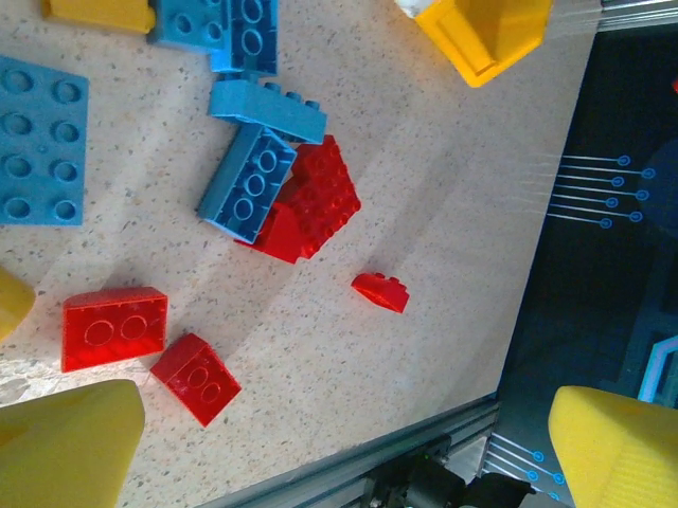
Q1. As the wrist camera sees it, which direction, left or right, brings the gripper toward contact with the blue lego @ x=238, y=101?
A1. Left.

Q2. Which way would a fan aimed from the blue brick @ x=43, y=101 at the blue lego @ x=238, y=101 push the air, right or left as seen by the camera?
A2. Right.

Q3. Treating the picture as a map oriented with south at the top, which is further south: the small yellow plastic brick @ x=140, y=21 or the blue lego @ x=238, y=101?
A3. The small yellow plastic brick.

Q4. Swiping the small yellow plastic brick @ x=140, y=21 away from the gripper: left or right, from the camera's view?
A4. Left.

